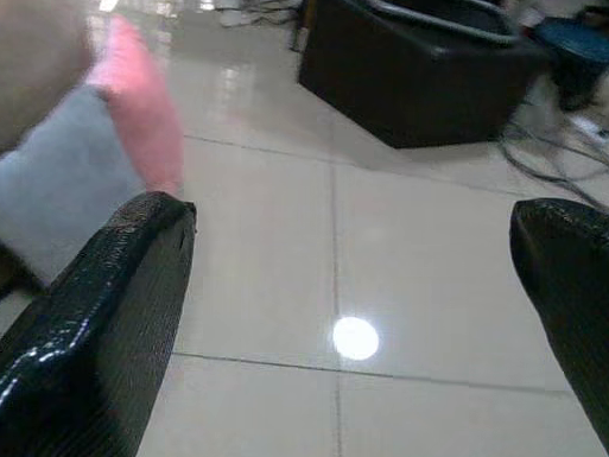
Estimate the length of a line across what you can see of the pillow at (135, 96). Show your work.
Actual size: about 28.6 cm
Edges: (107, 44), (181, 183)
Apparent size = sqrt((181 - 107)^2 + (183 - 44)^2) = 157 px
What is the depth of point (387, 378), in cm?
88.9
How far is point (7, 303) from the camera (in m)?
0.82
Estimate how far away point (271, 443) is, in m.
0.77
